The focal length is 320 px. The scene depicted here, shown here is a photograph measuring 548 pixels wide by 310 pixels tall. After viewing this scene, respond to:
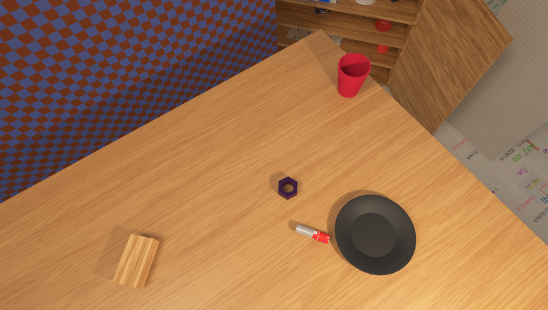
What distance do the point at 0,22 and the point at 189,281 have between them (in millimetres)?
640

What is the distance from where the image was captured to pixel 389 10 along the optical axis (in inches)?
55.33

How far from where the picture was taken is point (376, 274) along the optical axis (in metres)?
0.564

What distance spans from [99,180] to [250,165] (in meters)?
0.328

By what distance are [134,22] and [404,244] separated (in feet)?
2.640

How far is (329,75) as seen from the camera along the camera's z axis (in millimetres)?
782

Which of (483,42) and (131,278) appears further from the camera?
(483,42)

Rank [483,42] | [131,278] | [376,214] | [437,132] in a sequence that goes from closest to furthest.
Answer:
1. [131,278]
2. [376,214]
3. [483,42]
4. [437,132]

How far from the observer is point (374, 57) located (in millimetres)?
1658

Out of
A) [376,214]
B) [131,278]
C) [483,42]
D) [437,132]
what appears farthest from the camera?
[437,132]

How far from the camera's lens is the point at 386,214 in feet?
2.034

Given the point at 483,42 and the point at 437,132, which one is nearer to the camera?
the point at 483,42

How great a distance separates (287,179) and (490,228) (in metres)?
0.399

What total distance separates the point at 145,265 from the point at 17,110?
559mm

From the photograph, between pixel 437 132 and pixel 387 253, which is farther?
pixel 437 132

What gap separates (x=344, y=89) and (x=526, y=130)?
105.3 cm

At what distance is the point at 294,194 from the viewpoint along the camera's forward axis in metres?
0.635

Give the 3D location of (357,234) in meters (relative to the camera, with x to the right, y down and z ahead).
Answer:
(0.160, 0.154, 0.609)

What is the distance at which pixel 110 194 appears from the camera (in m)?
0.670

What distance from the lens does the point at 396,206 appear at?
2.023 feet

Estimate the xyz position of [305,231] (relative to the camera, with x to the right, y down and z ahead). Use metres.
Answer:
(0.061, 0.146, 0.602)

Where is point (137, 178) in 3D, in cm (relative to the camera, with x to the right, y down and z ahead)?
(-29.4, 5.1, 68.4)

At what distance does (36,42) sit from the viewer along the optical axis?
70.2cm
